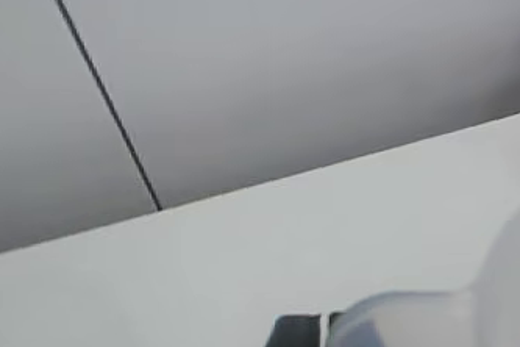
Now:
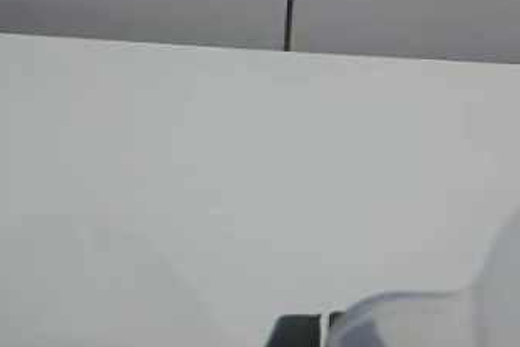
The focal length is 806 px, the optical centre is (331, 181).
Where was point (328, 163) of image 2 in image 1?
[159, 340]
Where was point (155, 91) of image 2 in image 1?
out of view
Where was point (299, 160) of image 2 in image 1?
[132, 346]
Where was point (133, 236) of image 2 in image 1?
out of view
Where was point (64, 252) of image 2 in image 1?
out of view
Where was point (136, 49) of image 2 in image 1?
out of view
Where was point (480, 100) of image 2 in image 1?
[288, 217]
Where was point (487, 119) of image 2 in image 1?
[296, 236]
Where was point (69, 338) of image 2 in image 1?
out of view
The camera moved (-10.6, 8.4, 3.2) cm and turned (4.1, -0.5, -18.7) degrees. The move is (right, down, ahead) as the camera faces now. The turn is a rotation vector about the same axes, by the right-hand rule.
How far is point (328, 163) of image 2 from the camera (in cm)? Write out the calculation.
Match in image 1: (159, 340)
Lens distortion: small
Corrected for the turn = (159, 340) rotated by (-4.1, 0.5, 18.7) degrees = (112, 336)
Disparity in x = 112 − 328 = -216 px
Pixels from centre = 112 − 331 = -219 px
Depth = (focal length × move right − pixels from centre × move ahead) / disparity = (806 × (-10.6) − (-219) × 3.2) / (-216) = (-8543.6 − (-700.8)) / (-216) = -7842.8 / (-216) = 36.3 cm
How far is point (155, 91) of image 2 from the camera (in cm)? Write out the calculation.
Match in image 1: out of view, so can't triangulate
Estimated depth ≈ 39.5 cm
